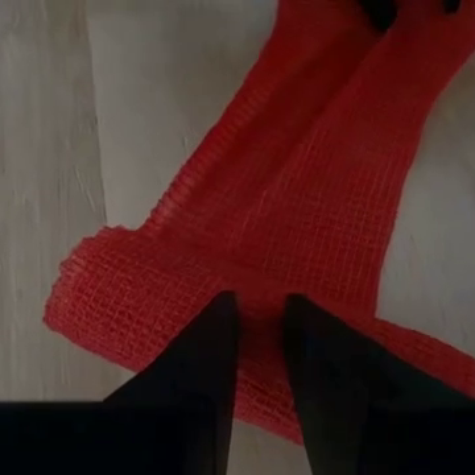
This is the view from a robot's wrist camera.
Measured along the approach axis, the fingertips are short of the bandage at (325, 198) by 32mm.
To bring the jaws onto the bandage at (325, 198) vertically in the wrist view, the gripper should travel 23mm up.
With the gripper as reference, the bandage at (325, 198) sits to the right.
